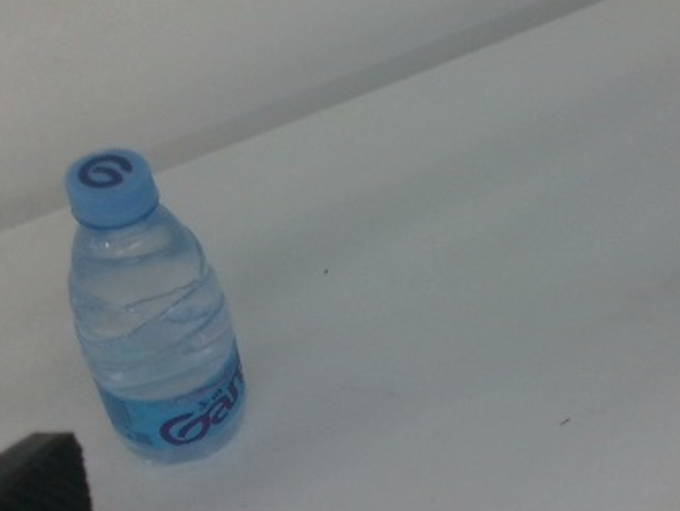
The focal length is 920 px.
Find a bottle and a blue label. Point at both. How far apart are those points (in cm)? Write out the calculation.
Bottle: pixel (153, 320), depth ~ 38.6 cm
Blue label: pixel (161, 422), depth ~ 42.7 cm
Offset in the image plane ~ 5.0 cm
Depth offset = 42.7 - 38.6 = 4.1 cm
Straight-line distance = sqrt(offset in the image plane**2 + depth offset**2) = sqrt(5.0**2 + 4.1**2) = 6.5 cm
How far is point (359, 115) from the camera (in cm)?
65.0
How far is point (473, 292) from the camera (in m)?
0.536
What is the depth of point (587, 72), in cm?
67.5
